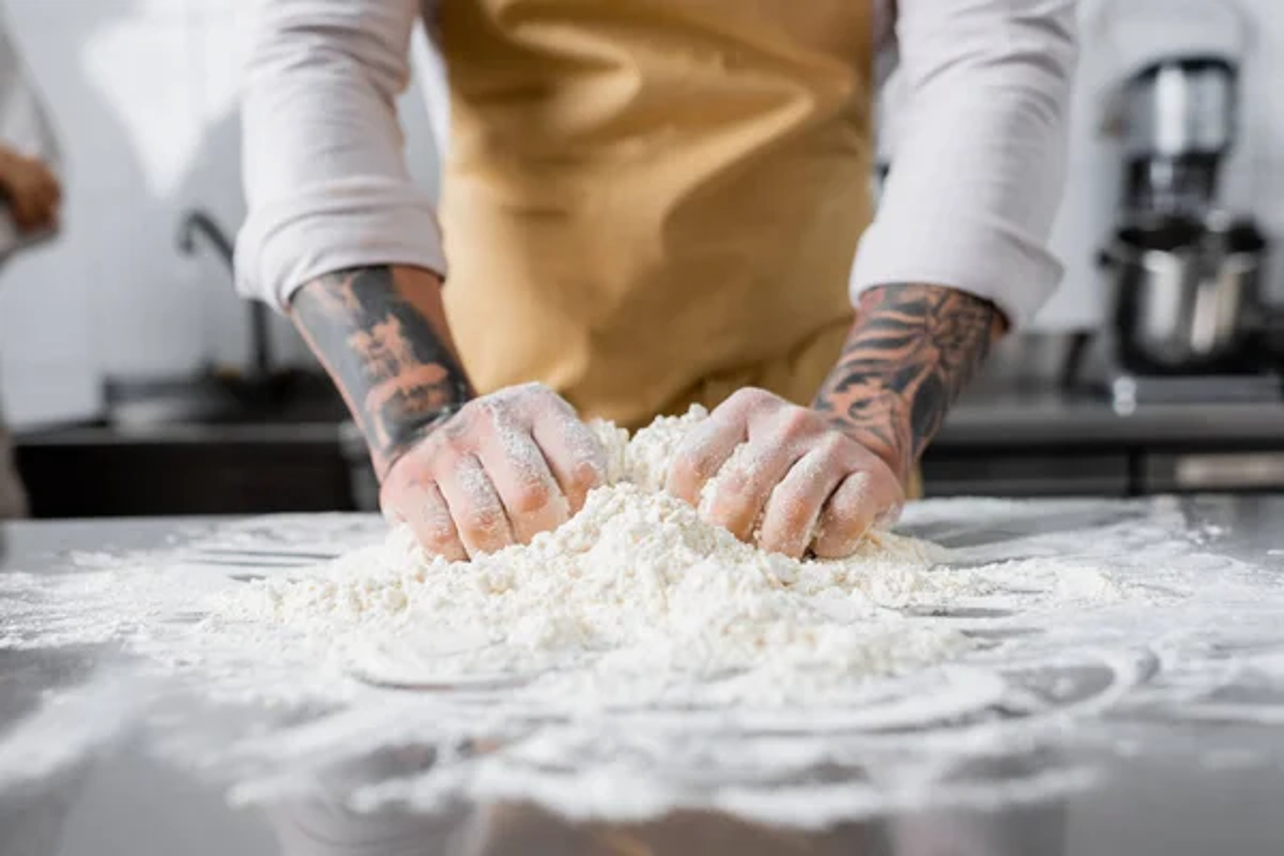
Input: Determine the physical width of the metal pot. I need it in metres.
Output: 0.23 metres
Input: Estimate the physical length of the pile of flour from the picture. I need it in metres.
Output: 0.38 metres
